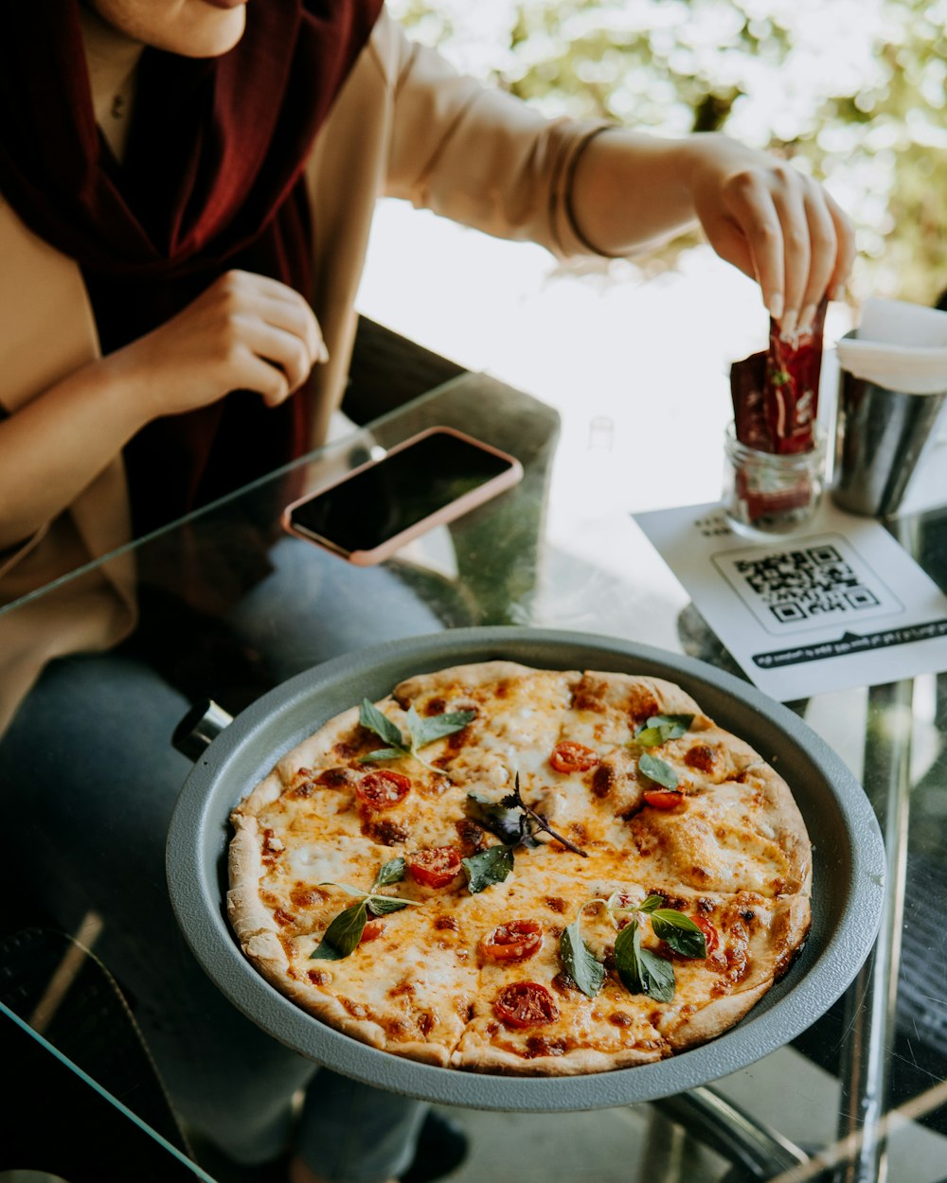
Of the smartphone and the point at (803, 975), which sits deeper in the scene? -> the smartphone
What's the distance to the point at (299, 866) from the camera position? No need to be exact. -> about 870 mm
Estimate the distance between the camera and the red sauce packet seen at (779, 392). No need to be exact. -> about 1058 mm
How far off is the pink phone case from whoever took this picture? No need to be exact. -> about 1094 mm
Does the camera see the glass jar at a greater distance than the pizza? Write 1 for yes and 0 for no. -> 1
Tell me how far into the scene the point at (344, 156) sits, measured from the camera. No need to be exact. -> about 1299 mm
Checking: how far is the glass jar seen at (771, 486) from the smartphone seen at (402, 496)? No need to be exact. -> about 222 mm
